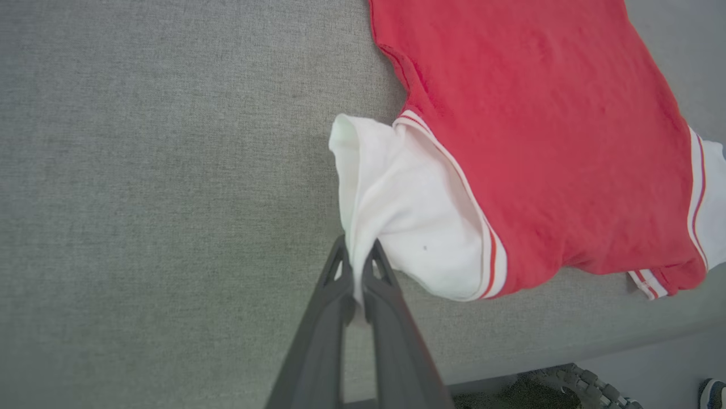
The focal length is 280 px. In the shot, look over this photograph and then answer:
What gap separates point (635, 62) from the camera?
0.24m

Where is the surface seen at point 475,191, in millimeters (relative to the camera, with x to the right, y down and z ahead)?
(69, -3, 167)

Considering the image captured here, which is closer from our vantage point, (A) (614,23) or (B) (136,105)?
(B) (136,105)

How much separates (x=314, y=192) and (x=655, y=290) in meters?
0.29

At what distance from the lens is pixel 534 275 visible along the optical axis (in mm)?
165

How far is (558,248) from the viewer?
0.576 feet

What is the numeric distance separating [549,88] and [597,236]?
114mm

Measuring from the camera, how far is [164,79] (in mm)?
152

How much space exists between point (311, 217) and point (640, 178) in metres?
0.26

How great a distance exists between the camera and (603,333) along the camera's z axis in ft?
0.67

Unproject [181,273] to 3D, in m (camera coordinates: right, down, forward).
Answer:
(-0.093, 0.040, 0.141)

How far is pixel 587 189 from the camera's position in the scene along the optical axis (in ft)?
0.66

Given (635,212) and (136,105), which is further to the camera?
(635,212)

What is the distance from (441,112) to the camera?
0.580 ft

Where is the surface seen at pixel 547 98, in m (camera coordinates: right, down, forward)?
(0.140, -0.074, 0.204)

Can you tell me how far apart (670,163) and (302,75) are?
1.048 ft

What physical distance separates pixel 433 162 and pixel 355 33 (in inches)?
4.45

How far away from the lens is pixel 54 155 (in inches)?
5.26

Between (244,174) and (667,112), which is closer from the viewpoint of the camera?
(244,174)

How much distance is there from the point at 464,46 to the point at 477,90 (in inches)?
1.36

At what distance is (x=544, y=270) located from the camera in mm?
170
